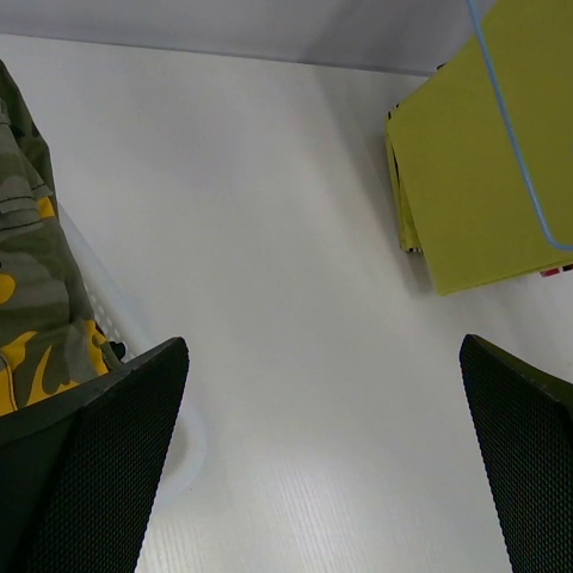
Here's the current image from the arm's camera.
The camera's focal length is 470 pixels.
Suppose a camera move to centre the white basket seen at [186, 453] is too large. Which side of centre will the white basket seen at [186, 453] end up on, right or left?
a: right
b: left
a
To push the white basket seen at [186, 453] off the nearer of the photo's left and right edges, which side of it do I poke, left or right?
a: left
b: right
b
